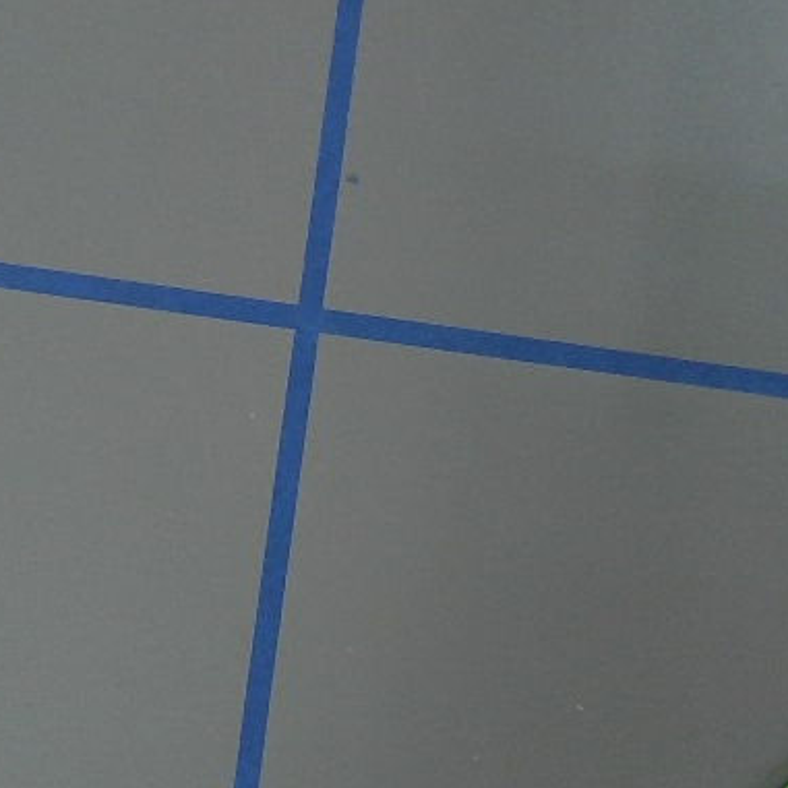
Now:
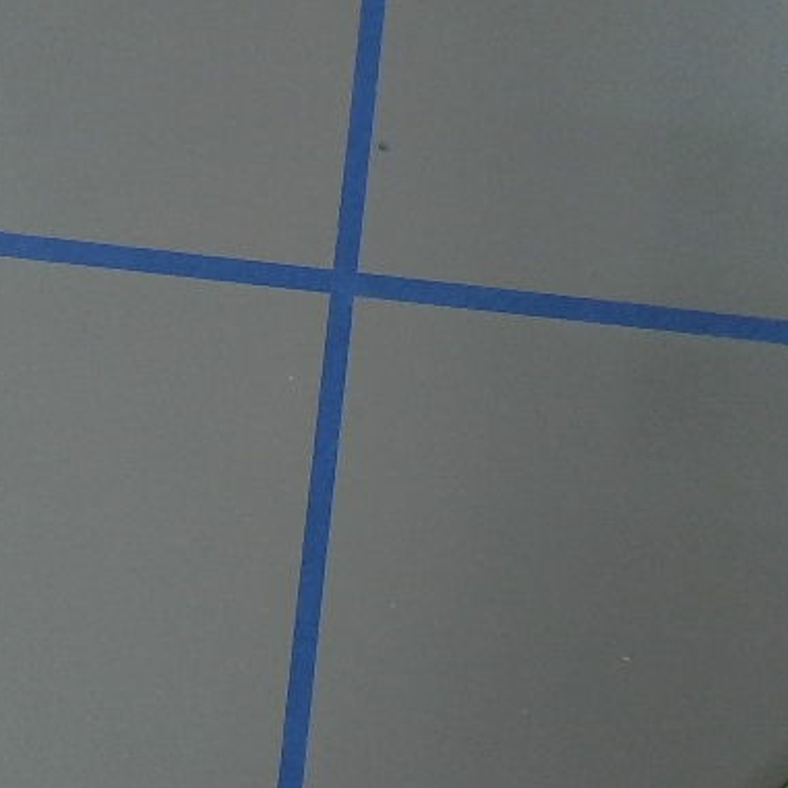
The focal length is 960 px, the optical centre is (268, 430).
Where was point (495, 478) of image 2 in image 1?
[456, 523]
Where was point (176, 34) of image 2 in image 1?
[142, 53]
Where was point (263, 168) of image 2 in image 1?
[229, 198]
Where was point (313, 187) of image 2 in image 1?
[280, 218]
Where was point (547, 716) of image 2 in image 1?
[499, 763]
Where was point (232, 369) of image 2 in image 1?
[192, 404]
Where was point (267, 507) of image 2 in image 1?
[224, 547]
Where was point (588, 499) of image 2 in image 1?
[549, 546]
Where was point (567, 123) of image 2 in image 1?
[543, 159]
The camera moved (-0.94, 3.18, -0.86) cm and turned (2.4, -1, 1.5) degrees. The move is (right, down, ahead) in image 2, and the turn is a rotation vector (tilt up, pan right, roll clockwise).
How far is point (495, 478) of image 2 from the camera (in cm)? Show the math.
Same point in image 1: (456, 523)
Lens distortion: small
Corrected for the turn = (456, 523) rotated by (-2.4, 1, -1.5) degrees = (477, 559)
Shift in y = 559 - 478 = 81 px
Pixels from centre = 559 - 430 = 129 px
Depth = (focal length × move down - pixels from centre × move ahead) / shift = (960 × 3.18 - 129 × (-0.86)) / 81 = (3052.8 - (-110.94)) / 81 = 3163.74 / 81 = 39.1 cm
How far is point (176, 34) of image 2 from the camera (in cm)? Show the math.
Same point in image 1: (142, 53)
Lens distortion: small
Corrected for the turn = (142, 53) rotated by (-2.4, 1, -1.5) degrees = (152, 103)
Shift in y = 103 - 34 = 69 px
Pixels from centre = 103 - 430 = -327 px
Depth = (focal length × move down - pixels from centre × move ahead) / shift = (960 × 3.18 - (-327) × (-0.86)) / 69 = (3052.8 - 281.22) / 69 = 2771.58 / 69 = 40.2 cm
